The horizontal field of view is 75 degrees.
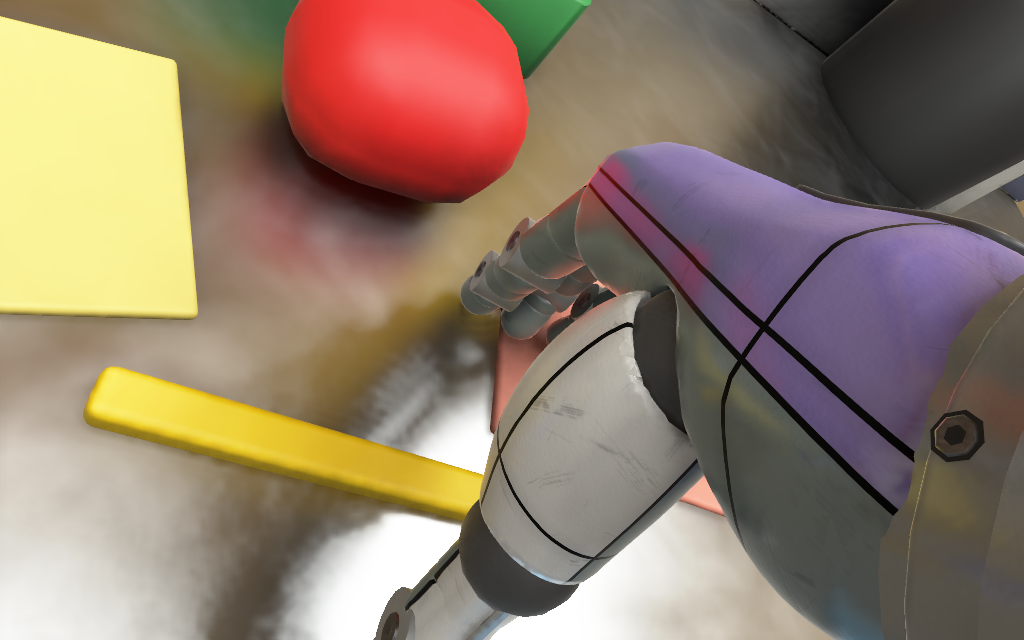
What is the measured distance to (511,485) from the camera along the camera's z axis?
0.329 ft

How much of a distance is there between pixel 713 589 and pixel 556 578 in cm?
15.8

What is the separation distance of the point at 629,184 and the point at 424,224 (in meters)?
0.130

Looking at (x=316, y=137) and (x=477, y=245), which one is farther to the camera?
(x=477, y=245)

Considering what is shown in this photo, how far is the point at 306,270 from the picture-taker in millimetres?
199

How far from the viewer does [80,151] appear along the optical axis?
6.73 inches

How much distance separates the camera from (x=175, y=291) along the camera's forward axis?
16.9cm

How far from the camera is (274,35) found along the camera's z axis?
0.772ft

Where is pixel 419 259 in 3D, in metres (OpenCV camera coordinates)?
(-0.032, -0.021, 0.227)

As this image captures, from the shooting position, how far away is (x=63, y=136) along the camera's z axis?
17.0cm

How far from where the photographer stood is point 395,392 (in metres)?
0.197

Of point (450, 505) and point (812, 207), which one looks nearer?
point (812, 207)

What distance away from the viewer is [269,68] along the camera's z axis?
22.7 cm

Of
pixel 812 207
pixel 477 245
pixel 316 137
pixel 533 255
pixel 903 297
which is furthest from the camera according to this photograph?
pixel 477 245

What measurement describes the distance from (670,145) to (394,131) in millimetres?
90

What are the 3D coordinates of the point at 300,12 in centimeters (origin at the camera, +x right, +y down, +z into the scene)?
(-6.2, -9.0, 19.3)

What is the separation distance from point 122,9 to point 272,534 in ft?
0.542

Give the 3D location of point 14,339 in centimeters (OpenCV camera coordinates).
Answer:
(-11.0, 0.4, 14.7)

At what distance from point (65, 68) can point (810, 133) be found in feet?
1.664

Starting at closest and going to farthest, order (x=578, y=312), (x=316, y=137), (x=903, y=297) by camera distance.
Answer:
1. (x=903, y=297)
2. (x=316, y=137)
3. (x=578, y=312)

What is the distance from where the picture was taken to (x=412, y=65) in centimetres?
18.2

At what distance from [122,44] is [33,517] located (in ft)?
0.455

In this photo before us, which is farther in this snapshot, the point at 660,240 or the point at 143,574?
the point at 143,574
